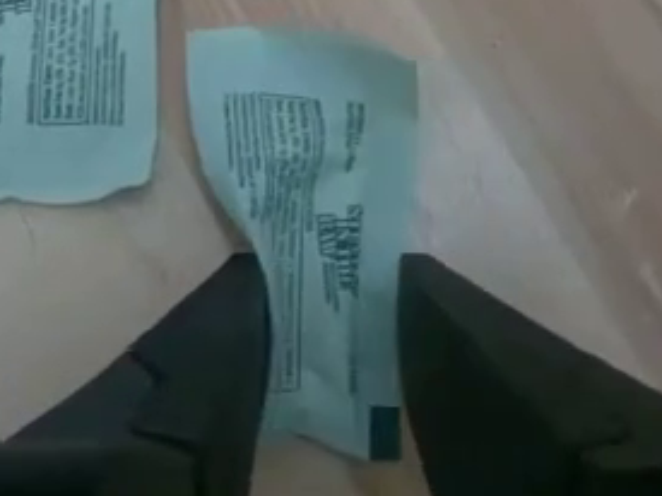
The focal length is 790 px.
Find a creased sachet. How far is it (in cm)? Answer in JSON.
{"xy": [311, 215], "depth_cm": 11.6}
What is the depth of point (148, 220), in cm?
11.6
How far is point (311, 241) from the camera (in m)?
0.115
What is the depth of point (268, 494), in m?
0.107
